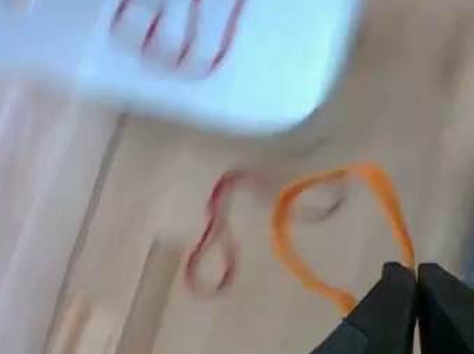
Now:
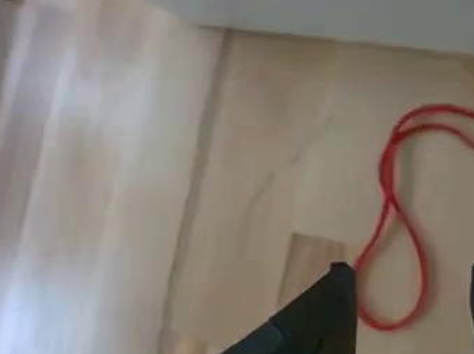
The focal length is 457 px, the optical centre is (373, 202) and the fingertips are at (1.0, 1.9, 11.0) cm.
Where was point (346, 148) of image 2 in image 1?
[190, 191]
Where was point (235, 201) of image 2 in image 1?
[118, 218]
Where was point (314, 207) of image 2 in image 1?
[168, 224]
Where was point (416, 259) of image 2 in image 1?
[225, 255]
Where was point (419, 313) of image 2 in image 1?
[225, 285]
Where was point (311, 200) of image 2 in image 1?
[167, 220]
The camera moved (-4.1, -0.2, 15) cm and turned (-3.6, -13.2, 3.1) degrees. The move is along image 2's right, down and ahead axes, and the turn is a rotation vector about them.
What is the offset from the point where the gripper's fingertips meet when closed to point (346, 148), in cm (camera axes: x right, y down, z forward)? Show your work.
Same point in image 1: (190, 191)
Lens distortion: small
Corrected for the turn = (190, 191) rotated by (3.6, 13.2, -3.1) degrees = (302, 170)
Parallax in x = 302 - 346 = -44 px
Pixels from centre = 302 - 373 = -71 px
Depth = (focal length × move right - pixels from centre × move ahead) / parallax = (457 × (-4.1) - (-71) × 15) / (-44) = (-1873.7 - (-1065)) / (-44) = -808.7 / (-44) = 18.4 cm
Right of the camera = (x - centre x) × depth / focal length = (346 - 373) × 18.4 / 457 = -1.1 cm
Down from the camera = (y - centre y) × depth / focal length = (148 - 202) × 18.4 / 457 = -2.2 cm
Offset = (right, down, depth) - fingertips = (-1.1, -2.2, 18.4) - (1.0, 1.9, 11.0) = (-2.1, -4.1, 7.4) cm
Would closing now pinch that exact spot? no
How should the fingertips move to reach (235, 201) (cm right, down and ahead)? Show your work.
Same point in image 1: (118, 218)
Lens distortion: small
Corrected for the turn = (118, 218) rotated by (3.6, 13.2, -3.1) degrees = (243, 199)
Parallax in x = 243 - 235 = 8 px, too small to triangulate
Depth by eye ≈ 18.5 cm
Right of the camera = (x - centre x) × depth / focal length = (235 - 373) × 18.5 / 457 = -5.6 cm
Down from the camera = (y - centre y) × depth / focal length = (201 - 202) × 18.5 / 457 = 0.0 cm
Offset = (right, down, depth) - fingertips = (-5.6, 0.0, 18.5) - (1.0, 1.9, 11.0) = (-6.6, -1.9, 7.5) cm
Would closing now pinch that exact spot? no
